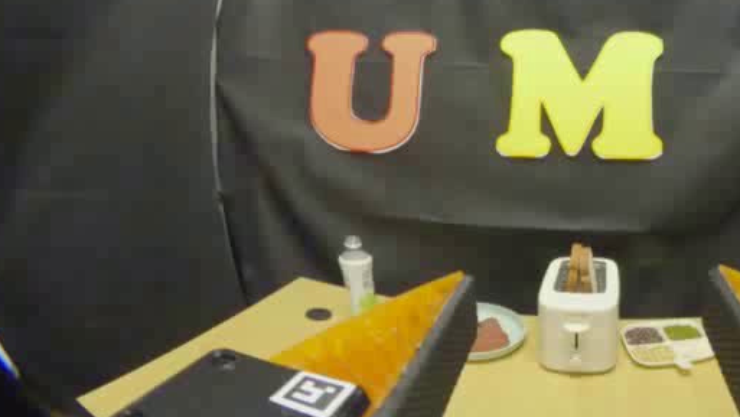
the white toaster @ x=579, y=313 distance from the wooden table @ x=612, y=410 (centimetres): 18.1
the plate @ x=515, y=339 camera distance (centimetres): 77.4
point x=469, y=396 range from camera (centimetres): 65.2
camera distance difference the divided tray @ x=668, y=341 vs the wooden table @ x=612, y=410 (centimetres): 10.3
